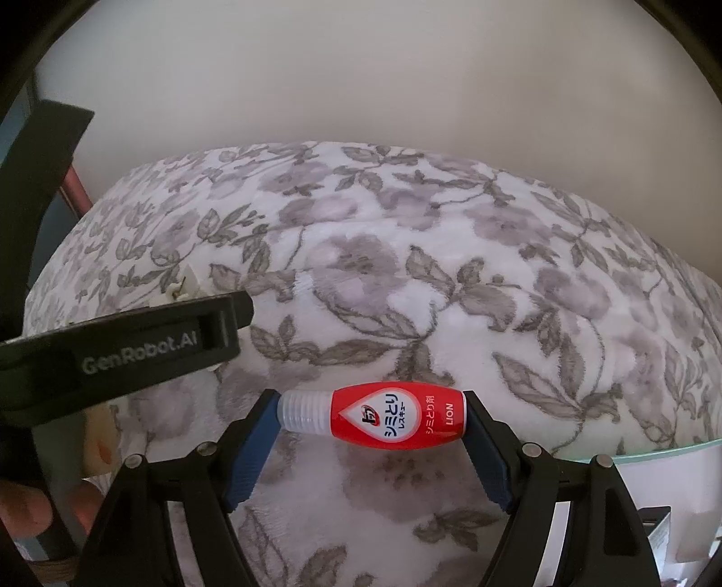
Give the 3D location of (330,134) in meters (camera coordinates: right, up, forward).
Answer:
(-0.048, 0.247, 0.313)

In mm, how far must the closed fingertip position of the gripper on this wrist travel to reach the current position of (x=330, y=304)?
58

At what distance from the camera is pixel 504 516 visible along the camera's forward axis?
93 millimetres

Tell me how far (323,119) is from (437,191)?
0.687ft

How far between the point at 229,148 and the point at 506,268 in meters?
0.417

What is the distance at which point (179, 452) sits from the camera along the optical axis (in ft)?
0.383

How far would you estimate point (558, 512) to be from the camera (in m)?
0.084

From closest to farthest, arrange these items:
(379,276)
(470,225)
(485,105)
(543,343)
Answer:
(543,343)
(379,276)
(470,225)
(485,105)

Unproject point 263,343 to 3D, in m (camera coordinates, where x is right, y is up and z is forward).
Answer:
(-0.059, -0.014, 0.151)

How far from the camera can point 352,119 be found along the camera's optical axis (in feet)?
0.942

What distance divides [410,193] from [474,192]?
60 millimetres

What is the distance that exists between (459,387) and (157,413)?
0.177 metres

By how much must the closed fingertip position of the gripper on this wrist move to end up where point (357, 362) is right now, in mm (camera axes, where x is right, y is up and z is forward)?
(-5, 14, 12)

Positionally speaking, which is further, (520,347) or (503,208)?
(503,208)

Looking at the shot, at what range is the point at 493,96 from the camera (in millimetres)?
207

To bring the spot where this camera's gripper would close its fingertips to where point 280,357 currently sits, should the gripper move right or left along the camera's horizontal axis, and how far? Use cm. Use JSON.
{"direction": "left", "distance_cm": 4.8}

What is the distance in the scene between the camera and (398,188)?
22.2 cm

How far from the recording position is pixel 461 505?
99 mm

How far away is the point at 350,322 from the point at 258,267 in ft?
0.272

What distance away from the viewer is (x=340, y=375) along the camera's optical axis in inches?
5.43

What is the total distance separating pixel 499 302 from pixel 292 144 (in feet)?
1.039

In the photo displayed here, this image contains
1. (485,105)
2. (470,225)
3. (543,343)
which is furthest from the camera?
(485,105)

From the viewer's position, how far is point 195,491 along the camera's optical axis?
0.168 feet

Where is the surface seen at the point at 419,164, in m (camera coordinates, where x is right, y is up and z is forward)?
(0.054, 0.155, 0.245)

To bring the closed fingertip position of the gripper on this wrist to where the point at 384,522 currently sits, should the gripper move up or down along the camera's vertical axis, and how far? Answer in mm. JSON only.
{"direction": "down", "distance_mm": 54}

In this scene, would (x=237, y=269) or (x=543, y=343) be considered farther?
(x=237, y=269)

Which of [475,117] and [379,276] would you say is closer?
[379,276]
